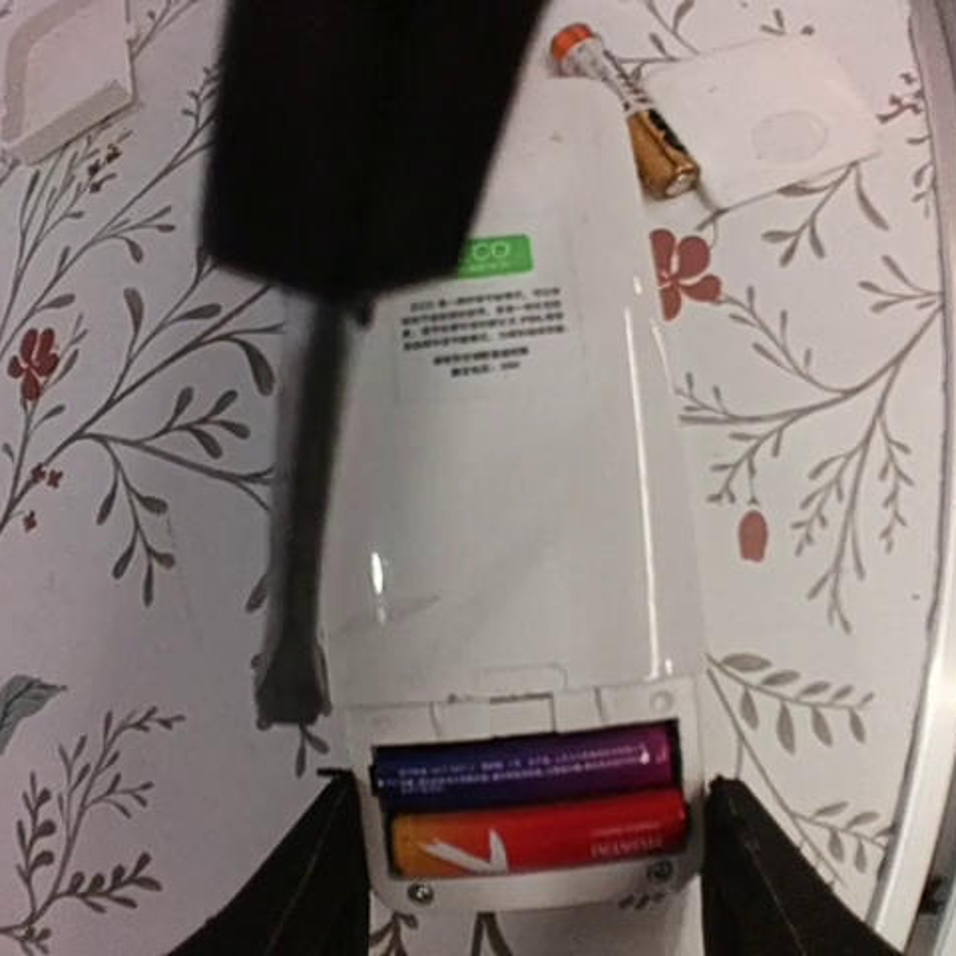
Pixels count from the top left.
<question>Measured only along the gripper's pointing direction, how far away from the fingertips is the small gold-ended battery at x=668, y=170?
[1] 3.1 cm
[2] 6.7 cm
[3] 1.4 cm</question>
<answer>2</answer>
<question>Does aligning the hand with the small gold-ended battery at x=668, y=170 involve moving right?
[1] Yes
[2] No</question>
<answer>1</answer>
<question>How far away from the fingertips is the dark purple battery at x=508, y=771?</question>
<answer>1.1 cm</answer>
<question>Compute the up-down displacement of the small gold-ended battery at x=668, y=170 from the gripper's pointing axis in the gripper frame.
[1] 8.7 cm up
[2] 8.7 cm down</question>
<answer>1</answer>
